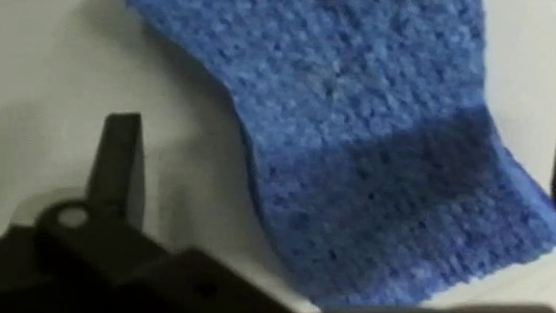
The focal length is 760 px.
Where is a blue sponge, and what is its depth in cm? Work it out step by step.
Location: (351, 9)
Opposite edges: (247, 164), (484, 23)
Size in the image = sqrt((484 - 247)**2 + (164 - 23)**2) = 276 px
Physical size ~ 6.2 cm
Distance from the camera = focal length * physical size / size in the image = 760 * 6.2 / 276 = 17.1 cm
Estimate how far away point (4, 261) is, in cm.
11.3
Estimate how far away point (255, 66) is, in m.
0.171
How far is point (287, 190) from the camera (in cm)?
18.2
